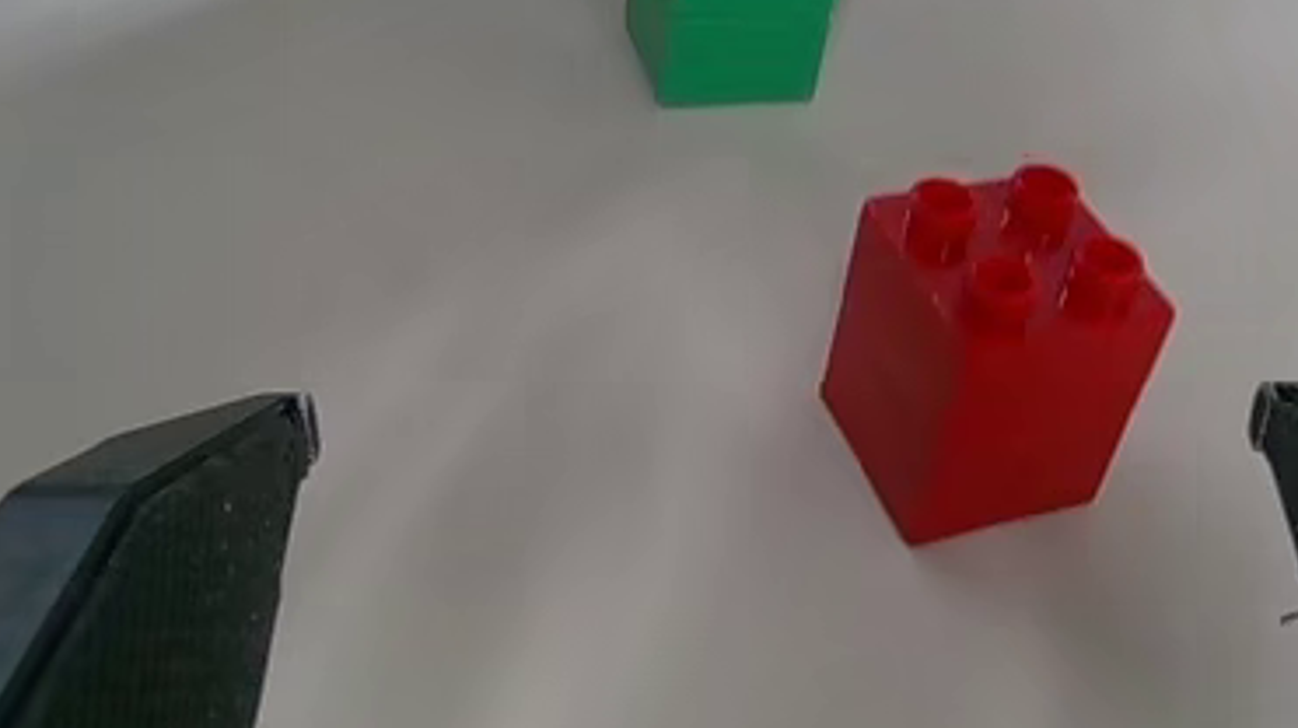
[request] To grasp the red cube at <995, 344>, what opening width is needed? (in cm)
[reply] 5
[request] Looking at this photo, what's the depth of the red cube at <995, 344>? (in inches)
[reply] 7
